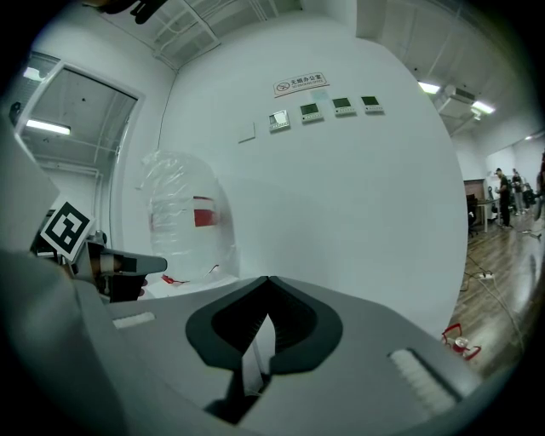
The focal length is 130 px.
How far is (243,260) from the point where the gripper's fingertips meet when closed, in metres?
0.433

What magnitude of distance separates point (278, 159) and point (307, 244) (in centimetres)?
32.8

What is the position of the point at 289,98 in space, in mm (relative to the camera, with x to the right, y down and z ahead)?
(69, -515, 440)

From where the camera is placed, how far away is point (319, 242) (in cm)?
41.1

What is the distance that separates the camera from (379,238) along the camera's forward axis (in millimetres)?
345

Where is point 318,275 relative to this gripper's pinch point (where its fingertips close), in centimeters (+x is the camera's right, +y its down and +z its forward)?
(16.5, 15.0, 30.3)

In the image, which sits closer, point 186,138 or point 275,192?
point 275,192

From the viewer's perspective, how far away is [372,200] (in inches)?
13.91

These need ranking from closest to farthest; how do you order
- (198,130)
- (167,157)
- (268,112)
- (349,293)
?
(167,157), (349,293), (268,112), (198,130)

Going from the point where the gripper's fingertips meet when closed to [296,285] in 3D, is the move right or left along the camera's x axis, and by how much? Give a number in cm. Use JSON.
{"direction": "right", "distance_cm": 9.1}

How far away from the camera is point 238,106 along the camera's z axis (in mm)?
526

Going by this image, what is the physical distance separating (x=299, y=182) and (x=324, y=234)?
0.641 ft

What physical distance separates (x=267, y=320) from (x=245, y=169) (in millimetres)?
650

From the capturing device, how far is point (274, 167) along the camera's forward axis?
464mm

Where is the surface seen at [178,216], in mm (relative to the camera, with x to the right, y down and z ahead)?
(-283, -1, 335)

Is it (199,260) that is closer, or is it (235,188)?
(199,260)

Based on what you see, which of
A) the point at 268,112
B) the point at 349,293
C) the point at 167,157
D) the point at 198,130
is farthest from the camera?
the point at 198,130

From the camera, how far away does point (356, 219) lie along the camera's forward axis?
1.221ft

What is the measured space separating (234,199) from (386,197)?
21.98 inches

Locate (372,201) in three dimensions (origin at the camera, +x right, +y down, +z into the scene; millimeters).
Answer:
(320, -50, 353)

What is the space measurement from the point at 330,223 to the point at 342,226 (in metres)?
0.040

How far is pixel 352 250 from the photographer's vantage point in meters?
0.375

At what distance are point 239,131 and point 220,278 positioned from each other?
0.635 metres

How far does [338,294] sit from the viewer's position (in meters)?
0.370

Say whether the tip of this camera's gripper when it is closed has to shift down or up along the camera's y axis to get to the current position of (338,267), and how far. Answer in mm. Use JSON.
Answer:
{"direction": "down", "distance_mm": 117}

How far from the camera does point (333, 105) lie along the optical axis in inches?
15.01

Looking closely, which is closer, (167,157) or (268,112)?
(167,157)
